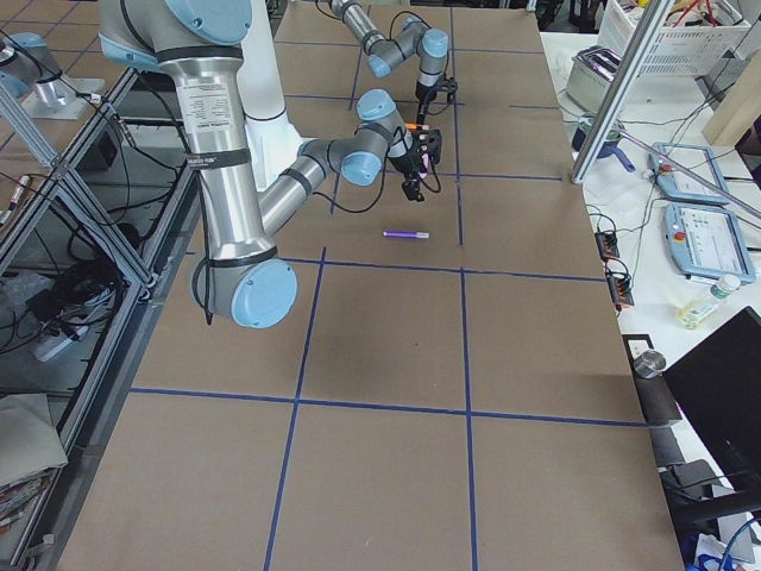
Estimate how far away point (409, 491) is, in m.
0.913
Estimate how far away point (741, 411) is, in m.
0.808
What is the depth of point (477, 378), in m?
1.056
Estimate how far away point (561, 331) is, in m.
1.129
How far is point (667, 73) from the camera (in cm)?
197.6
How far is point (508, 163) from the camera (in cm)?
150.2
